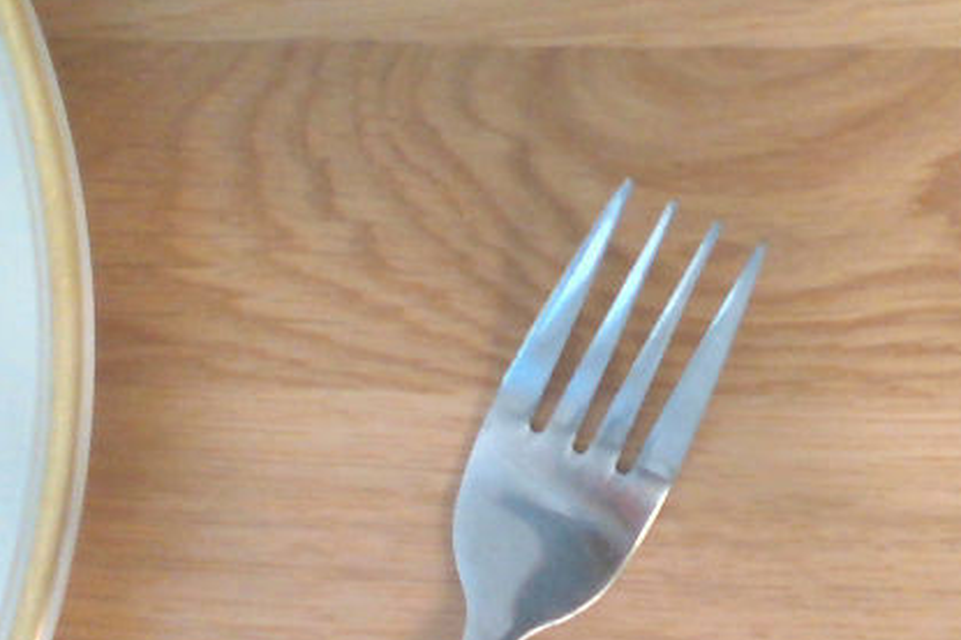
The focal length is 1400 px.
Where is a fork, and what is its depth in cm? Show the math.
Pixel: (550, 521)
Edges: (461, 494), (618, 573)
Apparent size = √((618 − 461)² + (573 − 494)²) = 176 px
Real size ≈ 2.4 cm
Depth = focal length × real size / apparent size = 1400 × 2.4 / 176 = 19.1 cm
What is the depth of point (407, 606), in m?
0.195
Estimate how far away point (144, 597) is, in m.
0.196
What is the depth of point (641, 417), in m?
0.195
